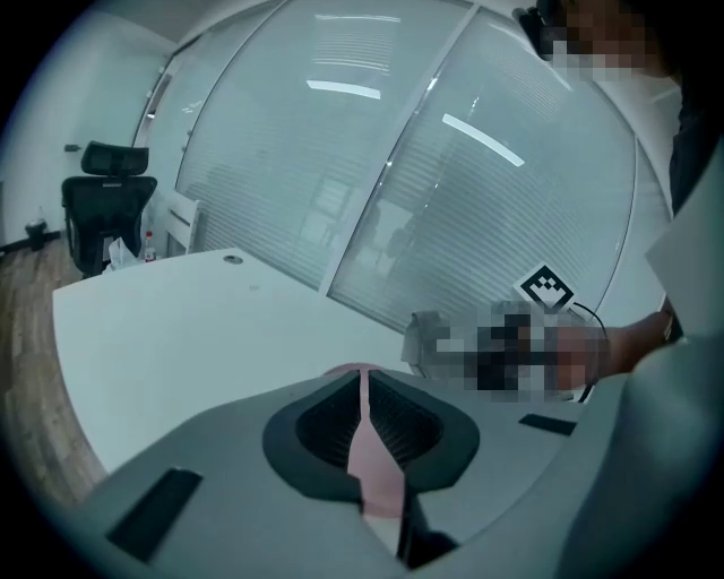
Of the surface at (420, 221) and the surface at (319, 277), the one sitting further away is the surface at (319, 277).
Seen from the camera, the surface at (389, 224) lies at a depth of 476 millimeters.
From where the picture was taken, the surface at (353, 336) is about 442 millimeters away.
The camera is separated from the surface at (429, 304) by 524 millimeters.
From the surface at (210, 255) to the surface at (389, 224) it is 575 millimeters.
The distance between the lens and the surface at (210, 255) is 441 millimeters.
